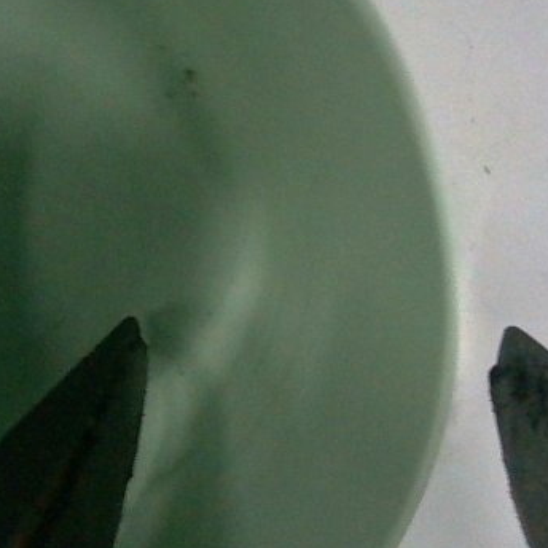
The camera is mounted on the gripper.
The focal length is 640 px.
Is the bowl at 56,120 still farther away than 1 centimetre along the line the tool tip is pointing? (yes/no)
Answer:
Yes
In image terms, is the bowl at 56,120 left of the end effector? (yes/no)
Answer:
Yes
